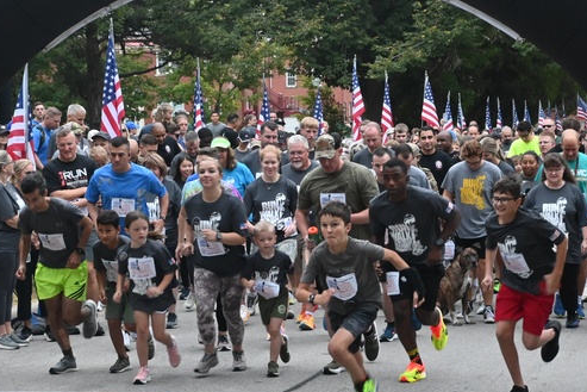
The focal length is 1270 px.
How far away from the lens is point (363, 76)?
39990mm

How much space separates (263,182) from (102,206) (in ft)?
5.12

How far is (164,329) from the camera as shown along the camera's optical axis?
10.4 m

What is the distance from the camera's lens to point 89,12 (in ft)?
30.1

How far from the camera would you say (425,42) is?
121ft

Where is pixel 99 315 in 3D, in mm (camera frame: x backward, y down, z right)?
(-14706, 1374, -2240)

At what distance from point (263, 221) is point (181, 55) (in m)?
30.3

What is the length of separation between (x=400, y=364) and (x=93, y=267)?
109 inches

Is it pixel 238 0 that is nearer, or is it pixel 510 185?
pixel 510 185

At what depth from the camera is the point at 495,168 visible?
44.8ft

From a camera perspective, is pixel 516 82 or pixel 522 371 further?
pixel 516 82

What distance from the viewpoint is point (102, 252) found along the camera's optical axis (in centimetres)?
1072

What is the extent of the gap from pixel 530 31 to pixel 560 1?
0.33 meters

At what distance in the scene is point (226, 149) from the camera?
13.7 meters

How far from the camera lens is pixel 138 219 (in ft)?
33.5

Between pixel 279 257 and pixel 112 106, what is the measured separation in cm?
649

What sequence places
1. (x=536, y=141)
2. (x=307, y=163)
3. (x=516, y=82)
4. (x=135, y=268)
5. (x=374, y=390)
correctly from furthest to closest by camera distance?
(x=516, y=82) → (x=536, y=141) → (x=307, y=163) → (x=135, y=268) → (x=374, y=390)

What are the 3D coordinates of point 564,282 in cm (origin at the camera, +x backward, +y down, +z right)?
(-1276, 87, 272)

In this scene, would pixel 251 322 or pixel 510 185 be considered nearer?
pixel 510 185

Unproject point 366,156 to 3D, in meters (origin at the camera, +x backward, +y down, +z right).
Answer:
(-15.30, -0.47, 0.87)

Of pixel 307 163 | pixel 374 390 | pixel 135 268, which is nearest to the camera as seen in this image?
pixel 374 390

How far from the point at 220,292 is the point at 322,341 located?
6.06 ft

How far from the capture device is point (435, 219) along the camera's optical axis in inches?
411
